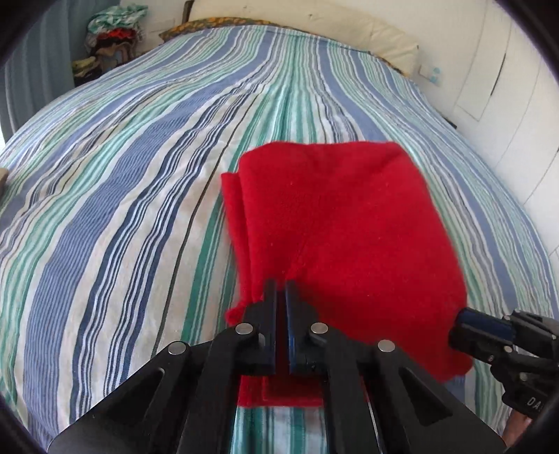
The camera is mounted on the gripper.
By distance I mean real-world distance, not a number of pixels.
### Tell me the distance between the point at <364, 194> and the point at <127, 112>. No need to be exact. Reply in plain English.
Just about 39 centimeters.

### Relative to the point at <272, 276>, how far back does the point at <127, 112> sit? No need to be exact. Reply in plain English.
It's 14 centimeters farther away.

### Tell me the distance from the viewpoint to the point at <418, 108>. No need to be exact. Reply in plain English.
Approximately 75 centimeters.

